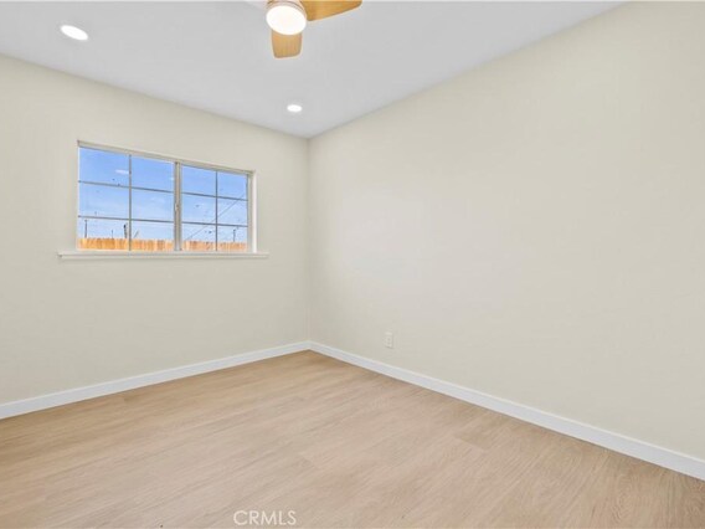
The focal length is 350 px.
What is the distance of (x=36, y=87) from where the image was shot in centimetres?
245

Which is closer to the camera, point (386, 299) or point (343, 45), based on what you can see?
point (343, 45)

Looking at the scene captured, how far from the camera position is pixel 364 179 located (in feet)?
11.5

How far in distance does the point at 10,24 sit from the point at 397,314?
331 centimetres

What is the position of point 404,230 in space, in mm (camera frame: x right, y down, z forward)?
(455, -304, 3151)

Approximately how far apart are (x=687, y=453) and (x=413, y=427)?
139 cm

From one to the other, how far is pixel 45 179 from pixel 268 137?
6.55 feet

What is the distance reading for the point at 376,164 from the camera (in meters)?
3.38

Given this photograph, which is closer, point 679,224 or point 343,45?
point 679,224

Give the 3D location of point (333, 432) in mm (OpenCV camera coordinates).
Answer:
(-125, 1067, 2234)

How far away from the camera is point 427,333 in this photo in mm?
2985

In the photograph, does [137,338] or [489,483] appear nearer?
[489,483]

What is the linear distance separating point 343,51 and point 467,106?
1.01m

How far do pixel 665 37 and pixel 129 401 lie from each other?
4085 mm

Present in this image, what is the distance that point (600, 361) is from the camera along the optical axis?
83.0 inches

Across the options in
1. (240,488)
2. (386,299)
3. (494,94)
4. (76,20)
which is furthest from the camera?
(386,299)

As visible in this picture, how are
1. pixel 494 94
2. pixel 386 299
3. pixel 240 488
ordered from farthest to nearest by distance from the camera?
pixel 386 299
pixel 494 94
pixel 240 488

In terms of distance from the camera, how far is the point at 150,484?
1.70 meters

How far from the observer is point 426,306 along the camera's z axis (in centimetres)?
299

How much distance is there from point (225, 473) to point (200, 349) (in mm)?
1721

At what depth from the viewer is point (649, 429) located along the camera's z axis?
195 centimetres

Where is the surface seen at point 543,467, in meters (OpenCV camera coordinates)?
(1.00, 1.07, 1.89)

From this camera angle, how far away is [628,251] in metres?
1.99
